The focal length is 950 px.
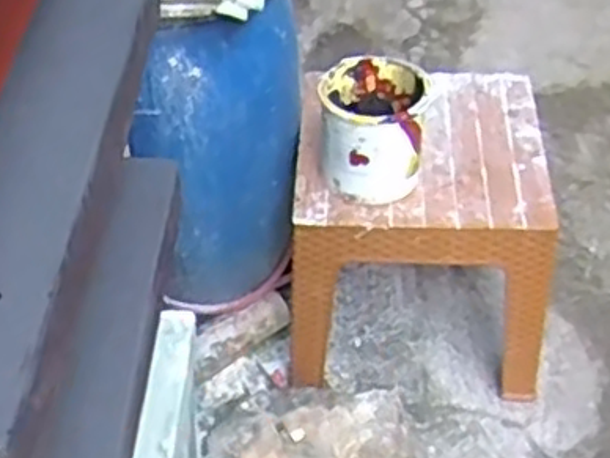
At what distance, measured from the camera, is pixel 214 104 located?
1581 mm

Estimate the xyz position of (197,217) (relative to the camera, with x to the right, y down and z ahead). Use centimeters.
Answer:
(-19.3, -2.0, 171.1)

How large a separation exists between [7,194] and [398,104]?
1.067 m

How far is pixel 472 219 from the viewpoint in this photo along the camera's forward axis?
164.8 cm

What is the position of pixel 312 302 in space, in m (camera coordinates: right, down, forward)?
(0.013, 0.139, 1.799)

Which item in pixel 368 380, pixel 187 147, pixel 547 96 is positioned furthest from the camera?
pixel 547 96

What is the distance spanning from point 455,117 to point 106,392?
44.41 inches

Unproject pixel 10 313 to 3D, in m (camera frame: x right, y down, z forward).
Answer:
(-0.193, 0.055, 0.624)

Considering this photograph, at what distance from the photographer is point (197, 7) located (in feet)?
4.562

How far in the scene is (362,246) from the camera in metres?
1.688

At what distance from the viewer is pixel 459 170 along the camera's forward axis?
1740 millimetres

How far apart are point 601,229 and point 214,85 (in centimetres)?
118.1

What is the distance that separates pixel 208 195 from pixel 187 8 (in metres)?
0.395

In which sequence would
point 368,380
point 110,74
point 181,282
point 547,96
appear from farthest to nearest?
point 547,96 > point 368,380 > point 181,282 > point 110,74

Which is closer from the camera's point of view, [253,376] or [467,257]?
[467,257]

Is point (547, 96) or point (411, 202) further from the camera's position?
point (547, 96)

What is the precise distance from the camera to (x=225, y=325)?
1.958 m

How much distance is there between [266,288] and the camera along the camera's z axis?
197.7 centimetres

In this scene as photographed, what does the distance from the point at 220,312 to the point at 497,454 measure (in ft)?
2.030

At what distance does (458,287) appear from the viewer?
7.202 feet

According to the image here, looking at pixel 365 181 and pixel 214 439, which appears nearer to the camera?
pixel 365 181

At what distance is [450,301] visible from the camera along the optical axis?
216.0 cm

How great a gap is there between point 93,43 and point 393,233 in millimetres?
875
